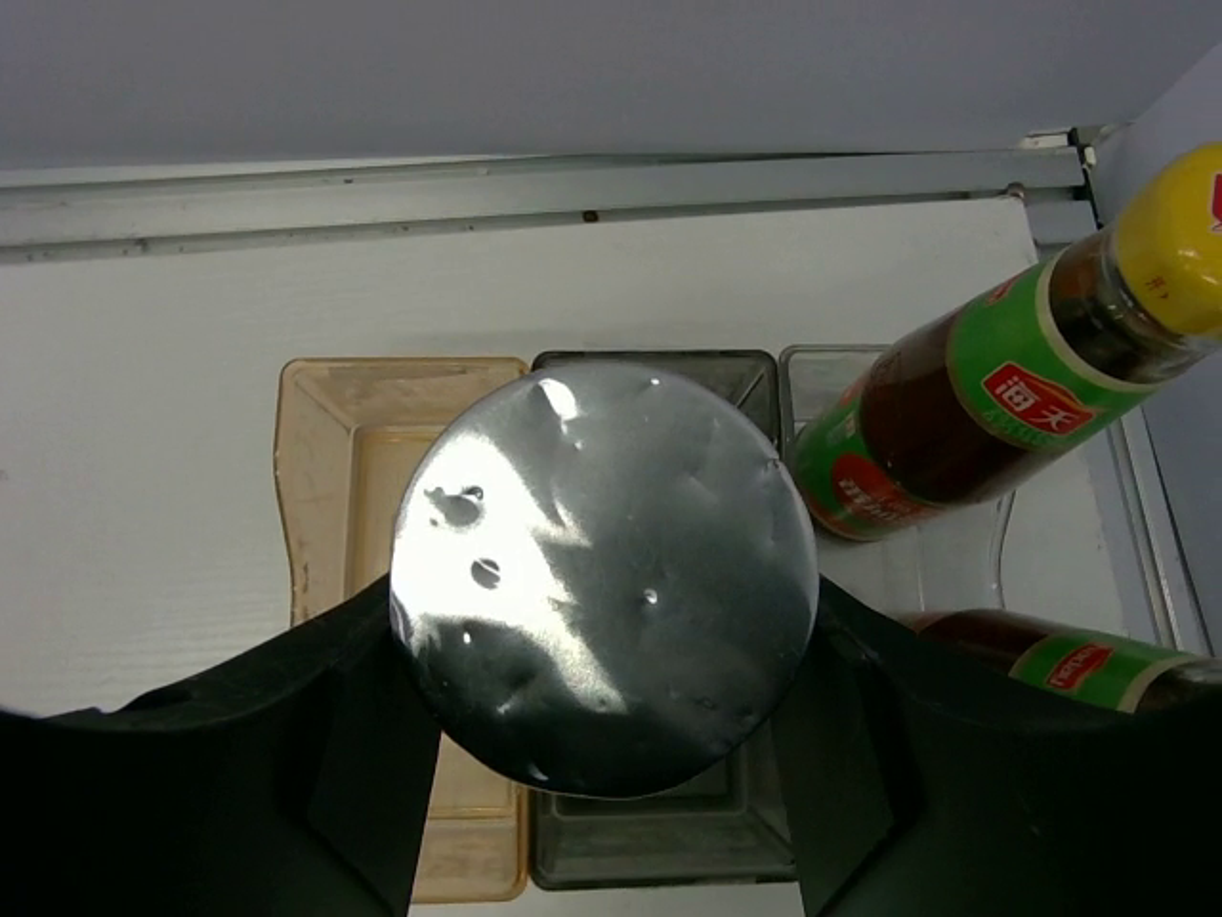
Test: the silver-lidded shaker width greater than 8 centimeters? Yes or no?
No
